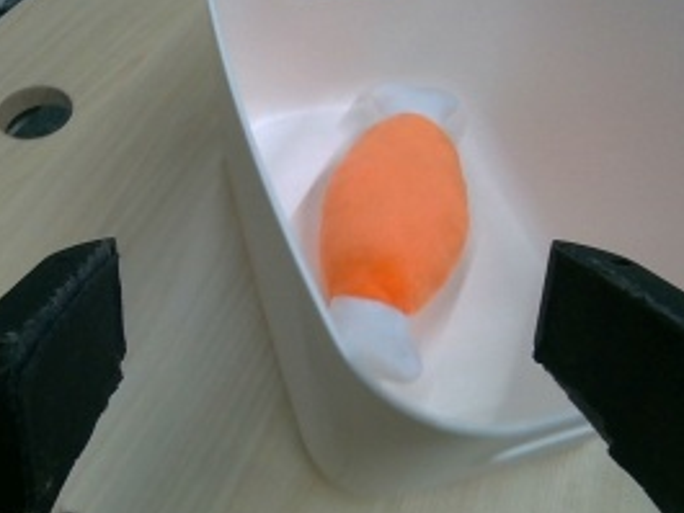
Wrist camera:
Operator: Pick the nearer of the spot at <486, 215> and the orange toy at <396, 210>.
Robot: orange toy at <396, 210>
